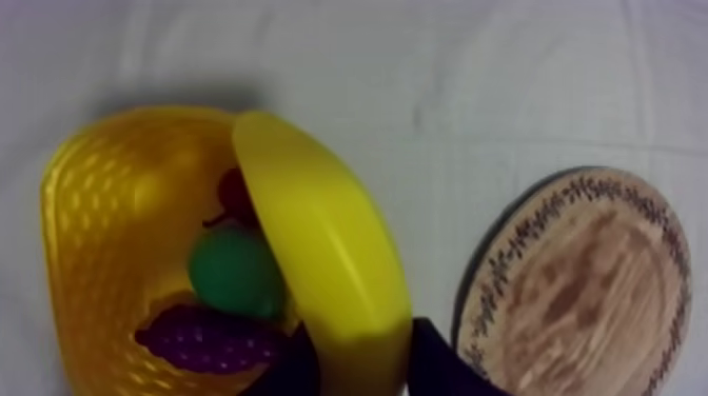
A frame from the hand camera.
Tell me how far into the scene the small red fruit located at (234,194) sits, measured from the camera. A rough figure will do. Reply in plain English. Measured from the camera, the small red fruit located at (234,194) is 12 inches away.
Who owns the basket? Can't tell from the photo.
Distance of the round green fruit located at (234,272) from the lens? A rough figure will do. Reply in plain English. As far as I can tell, the round green fruit located at (234,272) is 11 inches from the camera.
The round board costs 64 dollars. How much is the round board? 64 dollars.
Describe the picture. A gripper holds a yellow toy banana over a yellow basket of toy produce, next to a round wooden board with a dark patterned border on a white cloth.
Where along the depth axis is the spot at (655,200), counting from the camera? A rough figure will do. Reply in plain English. The distance between the lens and the spot at (655,200) is 14 inches.
